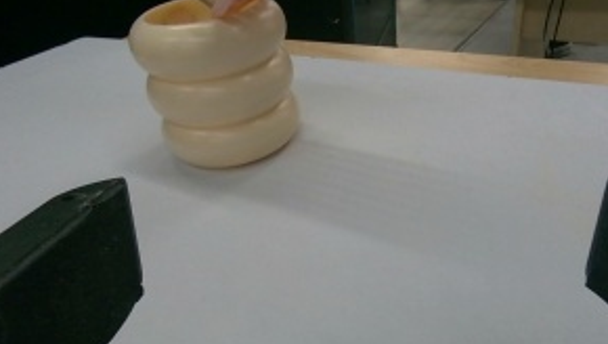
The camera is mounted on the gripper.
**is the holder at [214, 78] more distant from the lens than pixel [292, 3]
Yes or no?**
no

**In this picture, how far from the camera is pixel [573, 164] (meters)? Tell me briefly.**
In this image, the depth of pixel [573, 164] is roughly 0.27 meters.

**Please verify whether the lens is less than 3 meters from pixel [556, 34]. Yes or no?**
yes

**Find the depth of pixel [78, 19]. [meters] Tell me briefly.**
The distance from the camera to pixel [78, 19] is 1.31 meters.

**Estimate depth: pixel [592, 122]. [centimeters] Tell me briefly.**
The distance between the lens and pixel [592, 122] is 31 centimeters.

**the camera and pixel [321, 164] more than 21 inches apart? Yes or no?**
no

